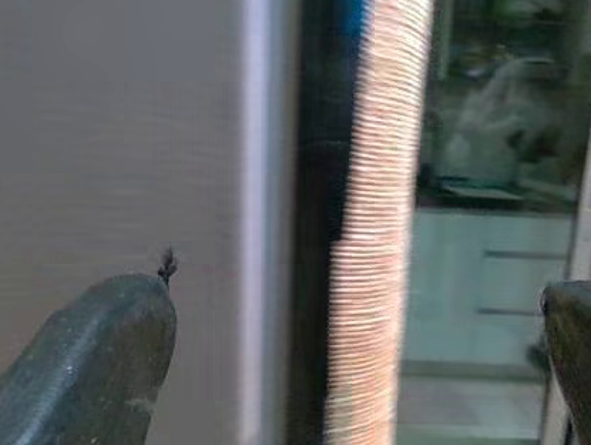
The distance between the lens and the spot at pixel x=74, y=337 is 6.8 centimeters.
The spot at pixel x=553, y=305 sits 9.0 centimeters from the camera.
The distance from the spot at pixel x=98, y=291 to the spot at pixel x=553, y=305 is 6.8 centimeters.
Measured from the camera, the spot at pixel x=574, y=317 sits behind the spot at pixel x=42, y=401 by 2.4 centimeters.
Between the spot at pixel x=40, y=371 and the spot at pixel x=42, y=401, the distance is 0.5 centimeters.
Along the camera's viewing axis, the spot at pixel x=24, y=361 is 6.6 centimeters out.
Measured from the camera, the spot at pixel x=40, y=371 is 6.2 centimeters away.
